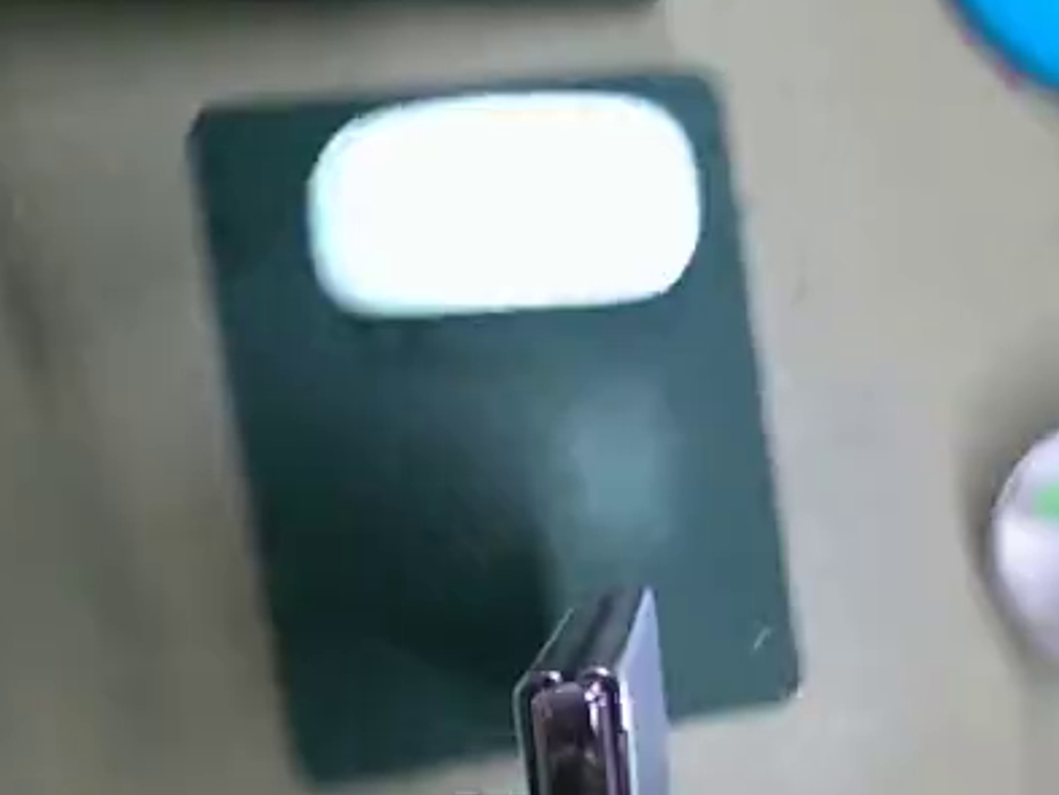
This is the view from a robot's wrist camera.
the mouse, width
(in m) Number only. 0.062
The mouse — how long is it? (in m) Number only. 0.115
